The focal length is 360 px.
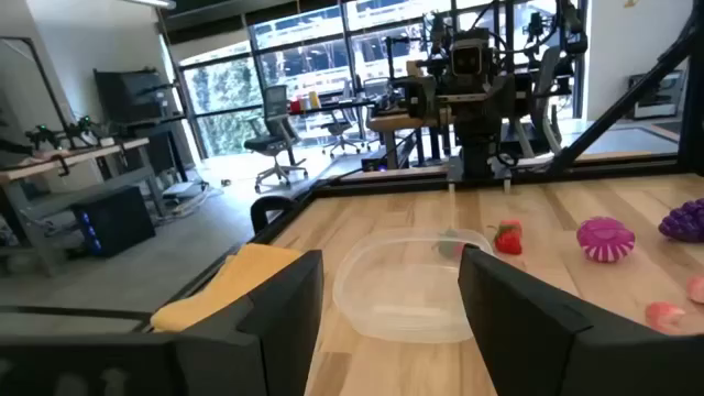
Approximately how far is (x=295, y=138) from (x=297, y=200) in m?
3.84

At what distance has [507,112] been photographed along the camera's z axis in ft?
1.72

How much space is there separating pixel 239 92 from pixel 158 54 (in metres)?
1.05

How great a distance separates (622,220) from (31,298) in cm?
347.4

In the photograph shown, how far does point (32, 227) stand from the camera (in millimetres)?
2847

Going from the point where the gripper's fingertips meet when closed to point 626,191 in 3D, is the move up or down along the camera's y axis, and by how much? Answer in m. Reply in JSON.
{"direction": "up", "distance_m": 0.035}

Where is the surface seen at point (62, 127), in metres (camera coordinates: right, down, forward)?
(-2.851, -0.726, 3.424)

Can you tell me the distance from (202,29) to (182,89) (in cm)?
86.6

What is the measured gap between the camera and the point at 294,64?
15.092 ft

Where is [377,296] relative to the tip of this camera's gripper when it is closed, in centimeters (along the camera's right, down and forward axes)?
(1.6, 9.3, 31.2)

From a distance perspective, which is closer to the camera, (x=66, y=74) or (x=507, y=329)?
(x=507, y=329)

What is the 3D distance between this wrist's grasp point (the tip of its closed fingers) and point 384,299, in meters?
0.32

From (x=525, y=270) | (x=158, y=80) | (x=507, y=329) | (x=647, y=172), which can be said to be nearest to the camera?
(x=507, y=329)

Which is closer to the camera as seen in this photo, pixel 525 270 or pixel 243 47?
pixel 525 270

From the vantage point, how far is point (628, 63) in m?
3.74

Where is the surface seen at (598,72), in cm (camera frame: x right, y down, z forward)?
(263.7, -140.5, 382.1)

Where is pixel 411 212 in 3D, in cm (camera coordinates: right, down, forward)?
(10.4, 2.1, 66.2)

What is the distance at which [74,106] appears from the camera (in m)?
3.52

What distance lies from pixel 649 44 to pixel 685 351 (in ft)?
16.36

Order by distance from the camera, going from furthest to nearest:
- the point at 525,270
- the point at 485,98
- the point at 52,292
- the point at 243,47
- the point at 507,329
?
the point at 243,47 → the point at 52,292 → the point at 485,98 → the point at 525,270 → the point at 507,329

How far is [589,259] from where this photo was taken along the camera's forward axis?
1.404 feet

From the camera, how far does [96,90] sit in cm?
372.4

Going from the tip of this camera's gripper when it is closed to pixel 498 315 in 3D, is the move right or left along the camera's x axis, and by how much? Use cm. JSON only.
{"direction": "right", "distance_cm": 2.2}

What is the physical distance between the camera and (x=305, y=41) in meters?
4.49

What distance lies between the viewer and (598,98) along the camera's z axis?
12.803ft

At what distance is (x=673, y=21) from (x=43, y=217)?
6.14 meters

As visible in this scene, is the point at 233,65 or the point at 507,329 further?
the point at 233,65
